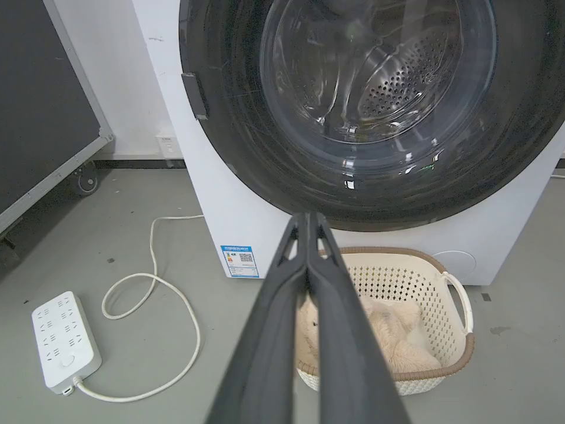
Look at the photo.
Input: Which one is closer to the lens, the black wheeled case at (12,112) or the handle at (194,95), in this image?
Output: The handle.
Input: If I'm looking through this camera, how far away is the point at (385,199) (millimeters)?
Output: Its depth is about 440mm.
Input: Estimate depth: the point at (385,70). In millimeters, please.
Output: 398mm, roughly.
Input: How far does the point at (215,252) lie from the point of view of this shot (millimeters)?
Output: Depth: 827mm.
Input: What's the depth of the point at (289,56) in this frame (millimeters)?
Output: Somewhere near 399mm.
Input: Which is closer: the point at (37,72), the point at (383,32)?
Output: Looks like the point at (383,32).
Input: Let me know the depth of the point at (45,116). In millimeters, please.
Output: That's 915mm.
Input: How far is the black wheeled case at (12,112) away from the handle at (194,95) (millimeters)?
Output: 763mm
